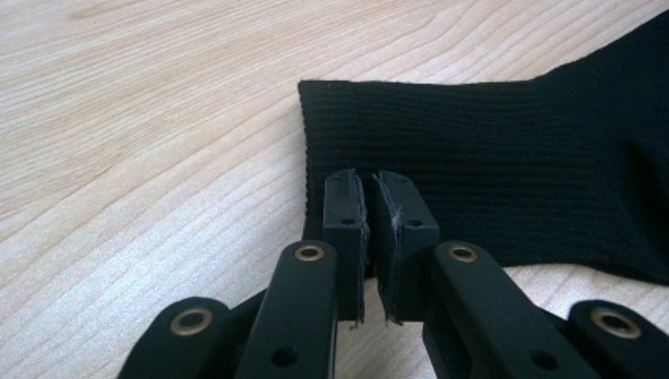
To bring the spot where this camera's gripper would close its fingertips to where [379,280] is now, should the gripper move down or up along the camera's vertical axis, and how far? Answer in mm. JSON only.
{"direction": "down", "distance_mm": 21}

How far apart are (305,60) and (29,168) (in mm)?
115

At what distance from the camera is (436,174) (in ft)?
0.363

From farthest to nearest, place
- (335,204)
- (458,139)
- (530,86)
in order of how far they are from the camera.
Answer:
1. (530,86)
2. (458,139)
3. (335,204)

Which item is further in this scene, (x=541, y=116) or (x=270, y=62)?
(x=270, y=62)

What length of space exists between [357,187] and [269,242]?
0.136ft

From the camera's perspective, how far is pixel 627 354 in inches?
1.94

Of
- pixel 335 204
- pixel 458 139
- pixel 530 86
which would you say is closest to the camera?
pixel 335 204

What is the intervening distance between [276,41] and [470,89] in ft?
0.295

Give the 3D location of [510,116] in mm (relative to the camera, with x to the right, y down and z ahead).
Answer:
(68, -28, 131)

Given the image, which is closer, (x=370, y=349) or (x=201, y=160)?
(x=370, y=349)

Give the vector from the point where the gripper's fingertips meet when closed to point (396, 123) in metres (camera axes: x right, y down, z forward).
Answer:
(0.012, -0.025, 0.008)

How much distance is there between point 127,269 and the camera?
0.110m

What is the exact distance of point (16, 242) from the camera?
112 mm

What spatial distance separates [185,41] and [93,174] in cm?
7.4

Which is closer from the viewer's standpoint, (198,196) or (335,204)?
(335,204)

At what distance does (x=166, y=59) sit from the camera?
152mm

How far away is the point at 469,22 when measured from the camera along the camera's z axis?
17.1 cm

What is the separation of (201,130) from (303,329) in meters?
0.106

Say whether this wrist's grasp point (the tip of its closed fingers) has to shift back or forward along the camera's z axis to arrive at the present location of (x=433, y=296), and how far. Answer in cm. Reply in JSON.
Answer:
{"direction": "back", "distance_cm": 3.9}

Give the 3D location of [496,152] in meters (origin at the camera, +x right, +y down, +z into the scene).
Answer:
(0.055, -0.013, 0.116)

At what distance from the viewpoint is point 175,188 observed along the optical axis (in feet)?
0.405

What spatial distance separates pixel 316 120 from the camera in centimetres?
11.5

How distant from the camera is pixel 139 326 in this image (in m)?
0.102

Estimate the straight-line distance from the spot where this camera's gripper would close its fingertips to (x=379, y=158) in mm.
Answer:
13

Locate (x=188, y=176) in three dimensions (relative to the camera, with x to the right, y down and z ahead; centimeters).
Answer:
(-5.4, -0.5, 12.6)

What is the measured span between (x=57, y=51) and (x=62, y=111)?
0.120 ft
